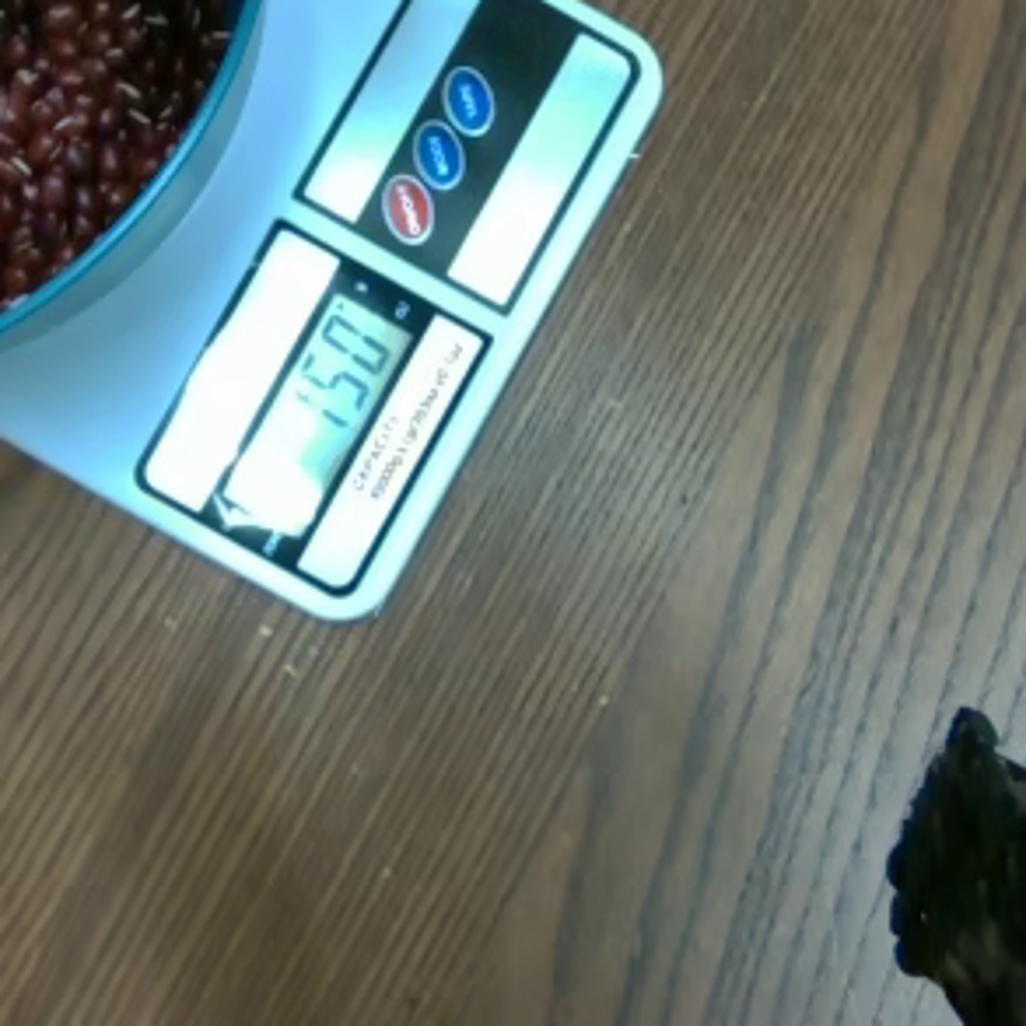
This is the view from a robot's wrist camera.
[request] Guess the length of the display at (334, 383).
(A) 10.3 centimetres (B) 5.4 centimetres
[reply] B
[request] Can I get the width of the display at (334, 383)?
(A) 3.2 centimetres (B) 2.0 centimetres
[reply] B
